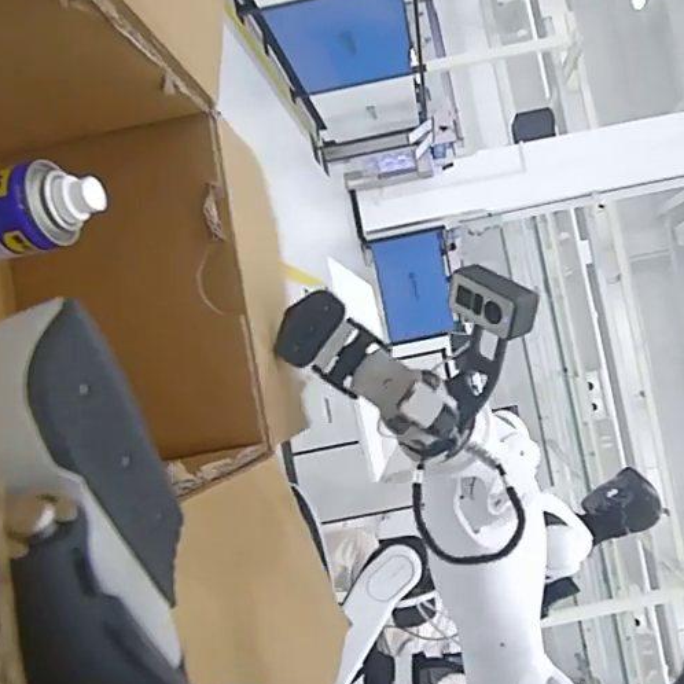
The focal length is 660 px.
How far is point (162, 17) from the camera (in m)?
0.343
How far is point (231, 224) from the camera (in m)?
0.439
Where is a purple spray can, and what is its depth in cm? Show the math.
Location: (40, 203)
Edges: (33, 160), (48, 252)
Span in the image = √((48 - 33)² + (252 - 160)²) = 93 px
Actual span ≈ 4.7 cm
Distance = focal length × actual span / span in the image = 660 × 4.7 / 93 = 33.4 cm
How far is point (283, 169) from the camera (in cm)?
462.4
